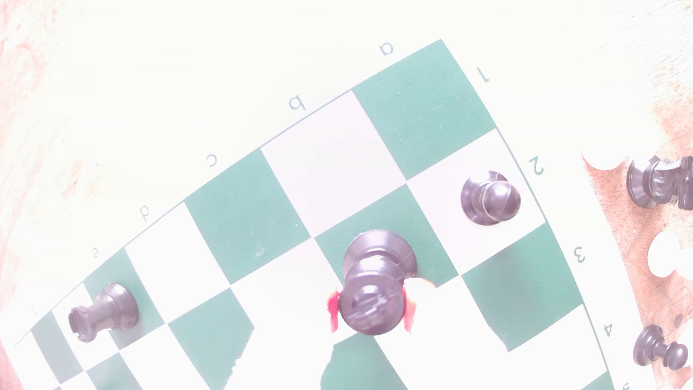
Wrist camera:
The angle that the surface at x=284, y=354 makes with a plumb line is 90 degrees.
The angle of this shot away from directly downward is 7 degrees.
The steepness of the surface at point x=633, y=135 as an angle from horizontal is 2 degrees.
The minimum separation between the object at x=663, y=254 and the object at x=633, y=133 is 0.03 m.
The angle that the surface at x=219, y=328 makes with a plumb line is 90 degrees.
